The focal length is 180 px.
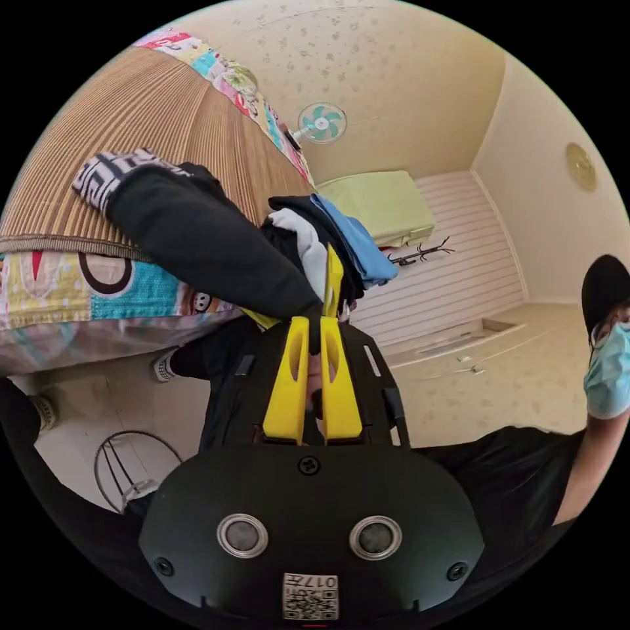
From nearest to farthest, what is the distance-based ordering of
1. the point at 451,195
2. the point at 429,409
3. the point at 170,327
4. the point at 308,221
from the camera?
the point at 170,327, the point at 308,221, the point at 429,409, the point at 451,195

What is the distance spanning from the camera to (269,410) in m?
0.068

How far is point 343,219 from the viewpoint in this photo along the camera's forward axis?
476mm

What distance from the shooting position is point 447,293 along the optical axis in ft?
6.994

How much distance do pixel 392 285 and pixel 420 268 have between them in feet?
1.526

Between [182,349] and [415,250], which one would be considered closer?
[182,349]

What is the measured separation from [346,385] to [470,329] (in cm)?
293.1

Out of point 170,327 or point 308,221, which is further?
point 308,221

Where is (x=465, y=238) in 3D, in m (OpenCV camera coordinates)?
(2.085, -1.173, 1.939)

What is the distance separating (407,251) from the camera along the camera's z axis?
2174 mm

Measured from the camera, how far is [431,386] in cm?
101.1

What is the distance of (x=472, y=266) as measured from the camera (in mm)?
1963

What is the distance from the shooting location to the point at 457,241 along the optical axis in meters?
1.988

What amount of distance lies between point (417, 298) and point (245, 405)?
2.614 m

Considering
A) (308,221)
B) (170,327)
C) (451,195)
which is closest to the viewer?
(170,327)

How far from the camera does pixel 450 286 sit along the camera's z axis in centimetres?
210.6

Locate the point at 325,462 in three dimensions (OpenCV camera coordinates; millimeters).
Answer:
(3, 42, 46)

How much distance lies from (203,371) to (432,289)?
262.4 cm

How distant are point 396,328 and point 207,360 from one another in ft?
7.946

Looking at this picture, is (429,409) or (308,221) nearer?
(308,221)

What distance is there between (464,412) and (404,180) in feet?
8.328

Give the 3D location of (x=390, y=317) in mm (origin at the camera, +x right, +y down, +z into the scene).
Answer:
(1002, -58, 2402)

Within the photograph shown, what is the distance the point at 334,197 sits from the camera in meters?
1.976
